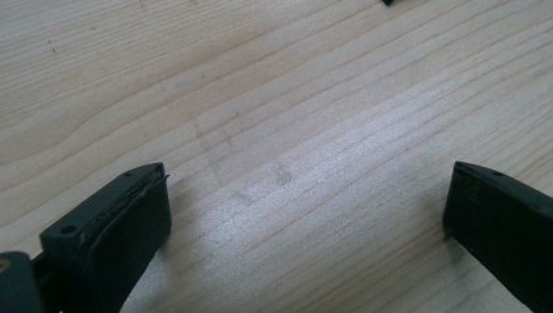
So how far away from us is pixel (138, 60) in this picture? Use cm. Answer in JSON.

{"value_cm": 12.0}

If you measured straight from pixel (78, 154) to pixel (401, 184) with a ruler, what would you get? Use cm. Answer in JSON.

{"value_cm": 12.0}

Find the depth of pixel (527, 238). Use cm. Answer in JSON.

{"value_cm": 6.1}

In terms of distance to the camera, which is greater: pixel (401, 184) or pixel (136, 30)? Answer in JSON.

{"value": "pixel (136, 30)"}

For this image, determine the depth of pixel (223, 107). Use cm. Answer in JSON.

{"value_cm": 11.2}

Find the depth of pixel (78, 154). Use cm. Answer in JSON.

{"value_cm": 10.6}

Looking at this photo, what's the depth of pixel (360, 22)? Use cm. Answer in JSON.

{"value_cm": 12.6}

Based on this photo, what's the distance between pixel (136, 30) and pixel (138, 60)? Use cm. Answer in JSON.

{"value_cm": 1.7}

